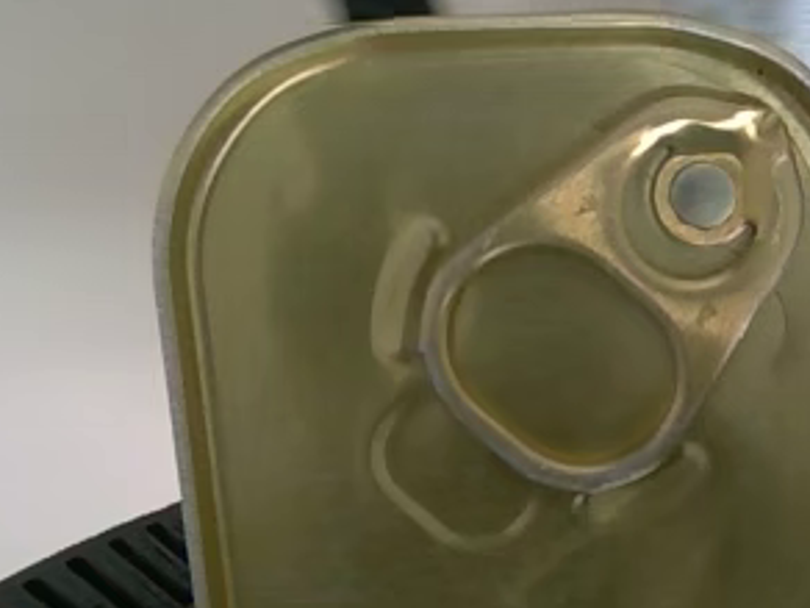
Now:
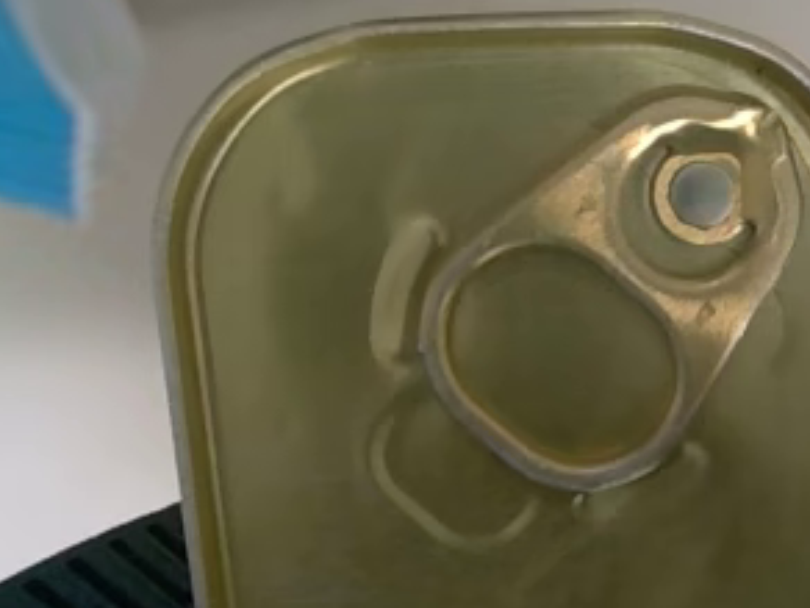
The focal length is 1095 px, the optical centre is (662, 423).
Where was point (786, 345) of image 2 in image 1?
moved
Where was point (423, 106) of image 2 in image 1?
moved
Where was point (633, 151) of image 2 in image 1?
moved
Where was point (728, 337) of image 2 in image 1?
moved
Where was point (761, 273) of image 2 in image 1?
moved
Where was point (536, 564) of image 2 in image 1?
moved
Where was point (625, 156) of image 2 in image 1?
moved
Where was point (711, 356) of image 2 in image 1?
moved
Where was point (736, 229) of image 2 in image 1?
moved
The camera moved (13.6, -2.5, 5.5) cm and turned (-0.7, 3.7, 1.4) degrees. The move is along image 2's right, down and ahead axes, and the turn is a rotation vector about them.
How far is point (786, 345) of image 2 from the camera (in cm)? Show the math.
In image 1: it moved, so can't triangulate
Depth ≈ 8.3 cm
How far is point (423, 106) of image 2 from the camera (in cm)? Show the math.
In image 1: it moved, so can't triangulate
Depth ≈ 7.7 cm
